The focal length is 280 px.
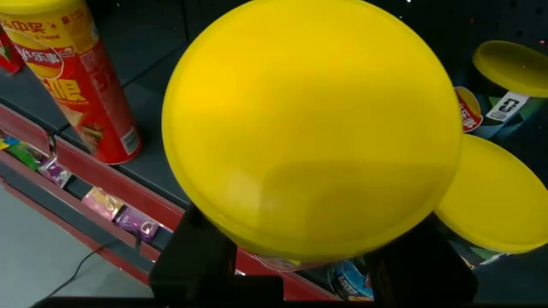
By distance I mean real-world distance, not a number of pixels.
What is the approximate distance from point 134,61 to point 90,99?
0.269 metres

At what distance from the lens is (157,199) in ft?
1.137

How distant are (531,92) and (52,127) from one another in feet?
1.793

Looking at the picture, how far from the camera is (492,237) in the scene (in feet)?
0.431

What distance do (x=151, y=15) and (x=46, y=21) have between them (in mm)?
394

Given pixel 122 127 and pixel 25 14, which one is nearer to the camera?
pixel 25 14

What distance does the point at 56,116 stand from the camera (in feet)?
1.358

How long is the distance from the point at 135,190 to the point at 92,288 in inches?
38.39

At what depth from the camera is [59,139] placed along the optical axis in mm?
390

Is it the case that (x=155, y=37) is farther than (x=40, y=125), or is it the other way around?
(x=155, y=37)

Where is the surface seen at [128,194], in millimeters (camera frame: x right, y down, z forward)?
(-188, 51, 363)

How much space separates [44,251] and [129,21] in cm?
103.2

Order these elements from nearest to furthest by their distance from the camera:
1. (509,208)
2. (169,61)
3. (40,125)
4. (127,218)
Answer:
(509,208) < (40,125) < (169,61) < (127,218)

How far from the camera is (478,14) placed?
318 mm

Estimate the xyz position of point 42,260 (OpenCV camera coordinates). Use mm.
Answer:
(-894, 406, 1088)

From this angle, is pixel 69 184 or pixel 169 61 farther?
pixel 69 184

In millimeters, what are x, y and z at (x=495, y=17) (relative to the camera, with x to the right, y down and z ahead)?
(243, -152, 313)

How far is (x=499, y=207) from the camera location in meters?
0.141

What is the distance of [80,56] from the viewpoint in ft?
0.813

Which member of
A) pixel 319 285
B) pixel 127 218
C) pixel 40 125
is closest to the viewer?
pixel 319 285

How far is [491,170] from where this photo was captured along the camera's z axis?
0.152 meters

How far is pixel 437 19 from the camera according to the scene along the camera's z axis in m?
0.340

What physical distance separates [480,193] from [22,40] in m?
0.335
